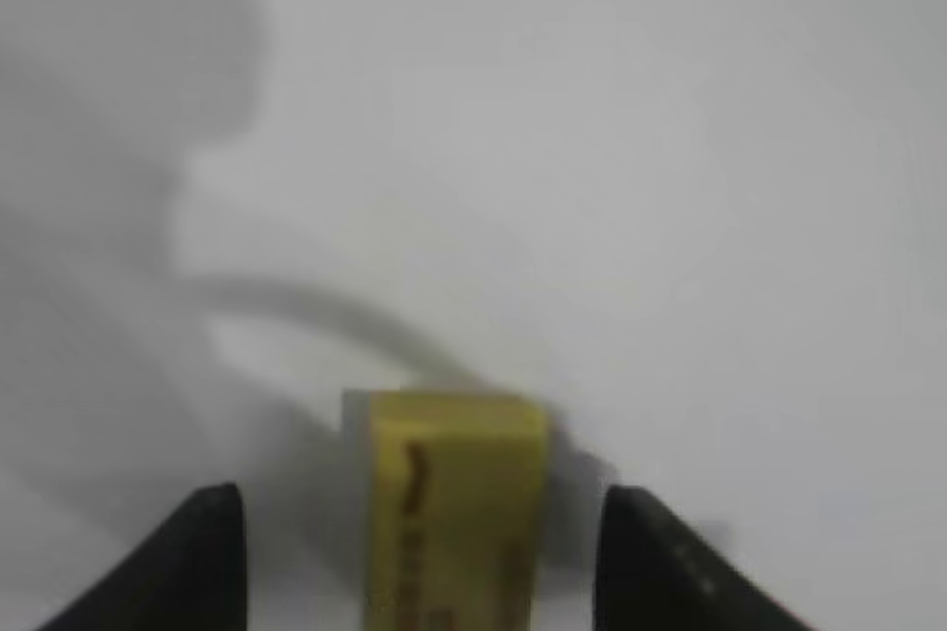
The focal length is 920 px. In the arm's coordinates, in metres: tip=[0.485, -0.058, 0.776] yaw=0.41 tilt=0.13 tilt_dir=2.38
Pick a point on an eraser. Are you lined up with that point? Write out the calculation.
Eraser: at (451, 521)
Going straight down, the gripper lands at: (421, 579)
Gap right in the picture ≈ 0.004 m
Gap up in the picture ≈ 0.011 m
Picture right, in the arm's axes = (cos(yaw), sin(yaw)) = (cos(0.41), sin(0.41)) = (0.917, 0.399)
Picture up, in the arm's axes = (-sin(yaw), cos(yaw)) = (-0.399, 0.917)
Move = gap right × picture right + gap up × picture up = 0.004 × (0.917, 0.399) + 0.011 × (-0.399, 0.917) = (-0.001, 0.012) m
Target = tip + move = (0.485, -0.058) + (-0.001, 0.012) = (0.484, -0.046) m
Distance to move = √((-0.001)² + 0.012²) = 0.012 m
Lined up (within 0.02 m)? 0.012 < 0.02, so yes
